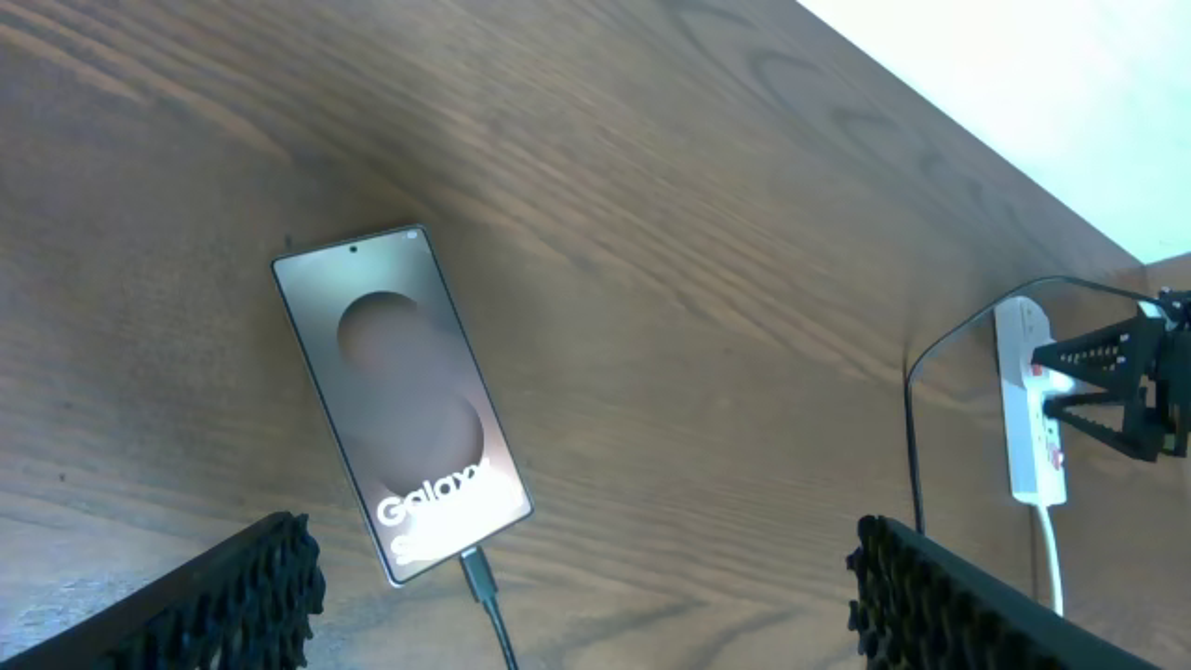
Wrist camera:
* **the phone long side (meters):** 0.159
* **the phone z-depth (meters):** 0.292
* **estimated width of the phone (meters):** 0.075
